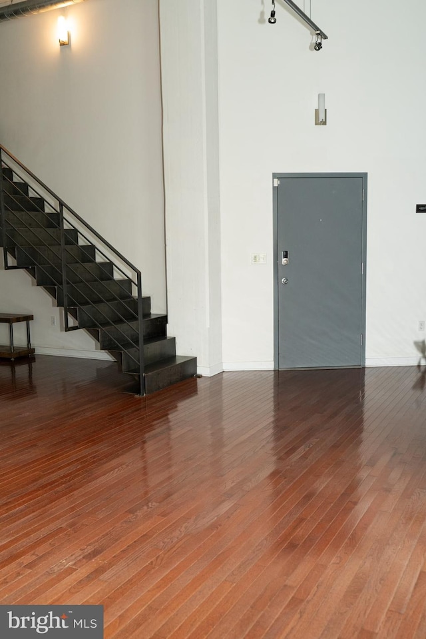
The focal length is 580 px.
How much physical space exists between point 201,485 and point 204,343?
3027mm

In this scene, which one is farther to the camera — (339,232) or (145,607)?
(339,232)

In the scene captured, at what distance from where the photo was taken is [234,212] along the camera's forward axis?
668 cm

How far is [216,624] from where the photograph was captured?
2.26m

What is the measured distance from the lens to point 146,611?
2344 mm

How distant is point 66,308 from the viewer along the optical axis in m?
6.02

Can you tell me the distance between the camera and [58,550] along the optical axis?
9.36 feet

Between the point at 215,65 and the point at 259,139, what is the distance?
36.9 inches

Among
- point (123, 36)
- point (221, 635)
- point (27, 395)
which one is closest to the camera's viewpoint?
point (221, 635)

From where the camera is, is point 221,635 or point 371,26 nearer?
point 221,635

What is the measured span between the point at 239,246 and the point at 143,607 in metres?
4.83

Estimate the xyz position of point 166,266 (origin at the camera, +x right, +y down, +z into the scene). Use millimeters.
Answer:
(-536, -609, 6707)

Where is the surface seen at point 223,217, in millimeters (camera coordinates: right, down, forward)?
(127, -1175, 6684)

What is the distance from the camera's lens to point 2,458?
13.4ft

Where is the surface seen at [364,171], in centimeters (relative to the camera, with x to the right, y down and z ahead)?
(173, -169, 663)

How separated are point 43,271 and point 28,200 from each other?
156 cm

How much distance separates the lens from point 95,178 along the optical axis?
24.2 ft

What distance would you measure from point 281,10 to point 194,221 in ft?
8.31

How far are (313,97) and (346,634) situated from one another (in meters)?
5.75

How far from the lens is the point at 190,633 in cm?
221

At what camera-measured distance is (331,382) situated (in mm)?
6172

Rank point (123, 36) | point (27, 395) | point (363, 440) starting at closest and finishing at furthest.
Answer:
point (363, 440) < point (27, 395) < point (123, 36)
